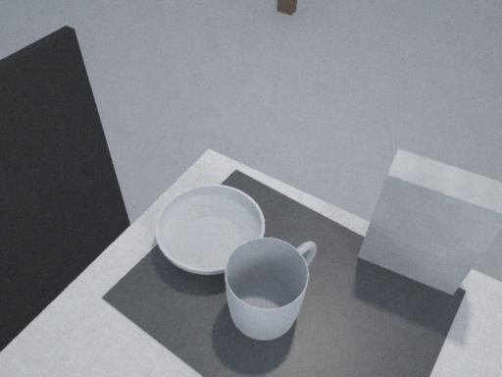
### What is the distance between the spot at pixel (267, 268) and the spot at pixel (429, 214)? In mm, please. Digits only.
202

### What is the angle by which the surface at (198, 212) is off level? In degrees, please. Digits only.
29

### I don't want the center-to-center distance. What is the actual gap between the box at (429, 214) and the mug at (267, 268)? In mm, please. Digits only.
68

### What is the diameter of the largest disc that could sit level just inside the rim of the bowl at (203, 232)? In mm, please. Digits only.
136

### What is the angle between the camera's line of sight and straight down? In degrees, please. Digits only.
42

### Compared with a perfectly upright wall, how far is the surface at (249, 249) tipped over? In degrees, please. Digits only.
1

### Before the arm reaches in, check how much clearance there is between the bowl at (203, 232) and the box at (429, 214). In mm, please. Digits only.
128

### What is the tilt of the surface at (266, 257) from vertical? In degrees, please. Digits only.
3

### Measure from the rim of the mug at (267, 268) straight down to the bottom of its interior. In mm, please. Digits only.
82

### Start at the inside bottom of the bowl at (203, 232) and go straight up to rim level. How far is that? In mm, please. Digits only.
32

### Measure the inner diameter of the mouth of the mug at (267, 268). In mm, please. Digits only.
89

